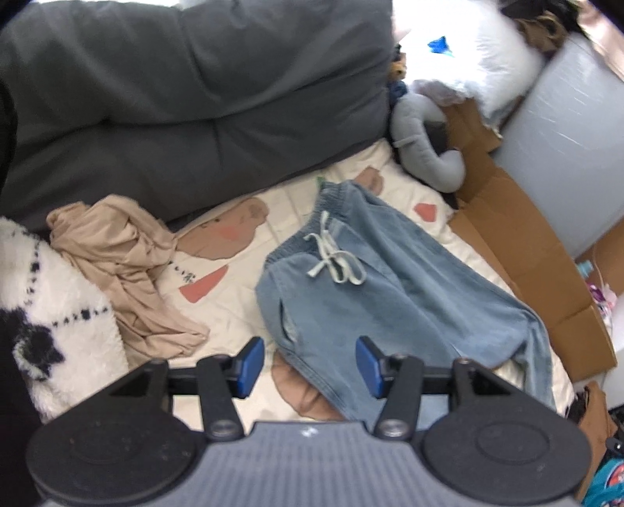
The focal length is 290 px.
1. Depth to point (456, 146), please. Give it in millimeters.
Approximately 783 mm.
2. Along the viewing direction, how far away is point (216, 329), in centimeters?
Approximately 44.8 cm.
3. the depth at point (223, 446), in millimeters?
Approximately 55 mm.
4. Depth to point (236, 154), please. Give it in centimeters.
Approximately 49.6 cm.
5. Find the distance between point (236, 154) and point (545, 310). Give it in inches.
Approximately 39.7 in.
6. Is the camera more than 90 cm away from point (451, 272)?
No.
